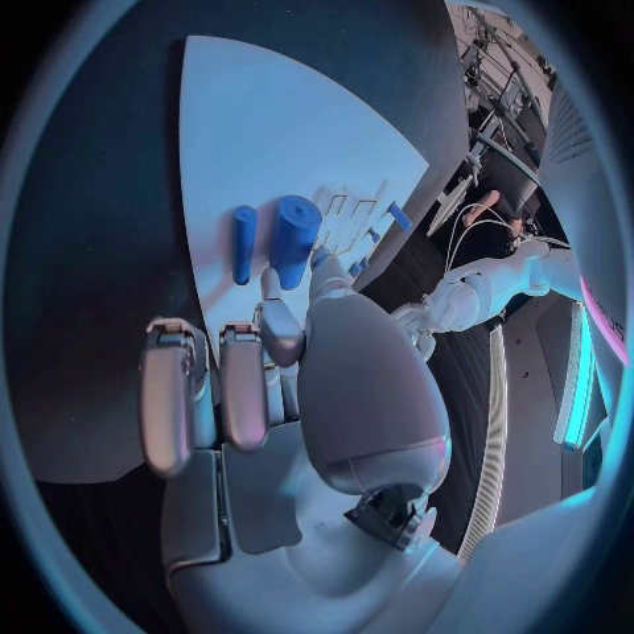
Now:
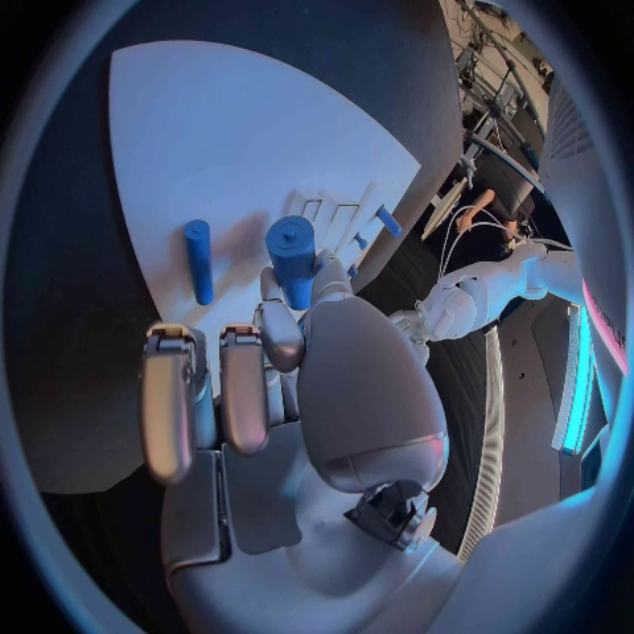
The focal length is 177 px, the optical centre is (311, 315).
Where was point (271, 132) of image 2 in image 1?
[310, 135]
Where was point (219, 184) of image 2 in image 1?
[266, 175]
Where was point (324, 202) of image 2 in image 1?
[348, 198]
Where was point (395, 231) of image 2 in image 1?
[406, 226]
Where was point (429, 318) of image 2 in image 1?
[435, 311]
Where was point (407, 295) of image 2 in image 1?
[413, 290]
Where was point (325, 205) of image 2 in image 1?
[349, 200]
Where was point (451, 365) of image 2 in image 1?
[455, 361]
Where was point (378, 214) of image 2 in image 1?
[390, 210]
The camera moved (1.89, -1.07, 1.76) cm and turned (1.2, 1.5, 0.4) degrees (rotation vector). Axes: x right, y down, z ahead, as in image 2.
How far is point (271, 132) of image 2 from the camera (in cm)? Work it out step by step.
Same point in image 1: (310, 135)
Lens distortion: too large to triangulate
Depth ≈ 7.9 cm
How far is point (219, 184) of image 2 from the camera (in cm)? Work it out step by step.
Same point in image 1: (266, 175)
Lens distortion: too large to triangulate
Depth ≈ 8.1 cm
